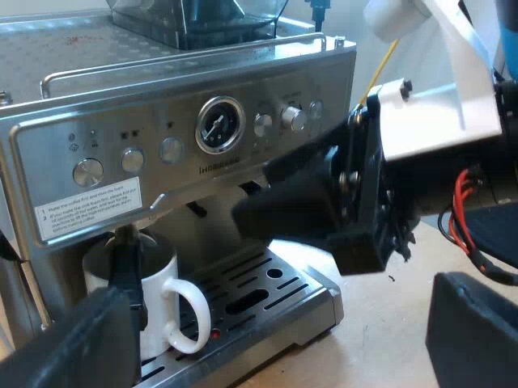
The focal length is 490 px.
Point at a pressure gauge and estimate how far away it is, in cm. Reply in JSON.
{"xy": [220, 127], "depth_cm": 37.2}
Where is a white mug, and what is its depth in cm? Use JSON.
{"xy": [163, 286], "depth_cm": 42.5}
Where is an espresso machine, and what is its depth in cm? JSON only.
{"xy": [148, 111], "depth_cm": 31.9}
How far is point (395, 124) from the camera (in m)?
0.228
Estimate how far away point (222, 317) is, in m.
0.509
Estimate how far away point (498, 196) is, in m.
0.224
